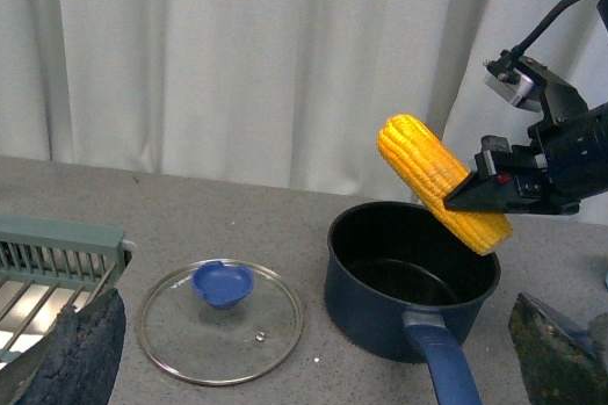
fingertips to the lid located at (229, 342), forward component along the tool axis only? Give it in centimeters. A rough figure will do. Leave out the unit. 25
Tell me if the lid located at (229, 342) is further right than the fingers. no
